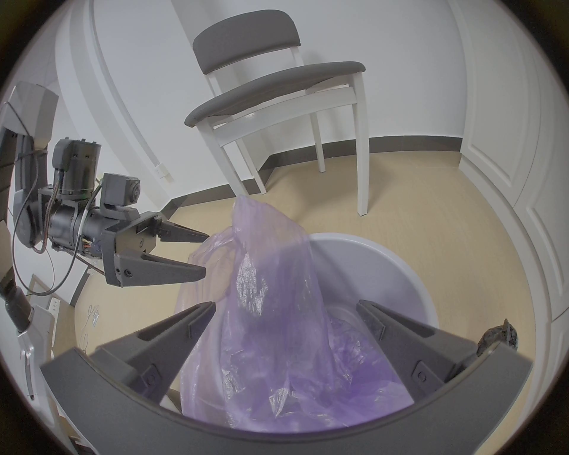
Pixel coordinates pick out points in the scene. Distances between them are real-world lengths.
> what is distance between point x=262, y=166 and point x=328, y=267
75.1cm
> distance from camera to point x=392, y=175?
58.5cm
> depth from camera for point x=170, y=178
86.5cm
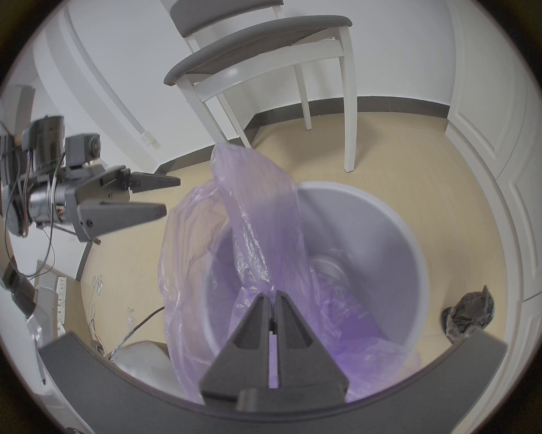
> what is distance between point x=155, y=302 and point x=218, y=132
65.5cm
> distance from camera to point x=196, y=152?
79.8cm
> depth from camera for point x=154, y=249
60.0cm
